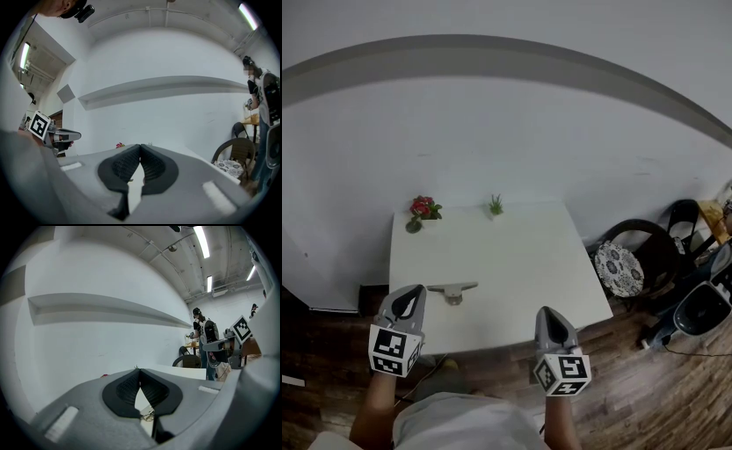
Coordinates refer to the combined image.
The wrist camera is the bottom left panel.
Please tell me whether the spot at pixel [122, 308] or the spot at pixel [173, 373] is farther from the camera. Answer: The spot at pixel [122, 308] is more distant.
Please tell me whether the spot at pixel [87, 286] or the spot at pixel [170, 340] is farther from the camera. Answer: The spot at pixel [170, 340] is more distant.
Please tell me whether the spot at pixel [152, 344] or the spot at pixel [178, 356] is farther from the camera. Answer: The spot at pixel [178, 356] is more distant.
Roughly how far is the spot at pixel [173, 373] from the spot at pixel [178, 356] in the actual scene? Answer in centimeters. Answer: Around 113.8 cm, point to point.
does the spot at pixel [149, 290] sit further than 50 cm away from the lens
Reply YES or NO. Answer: YES
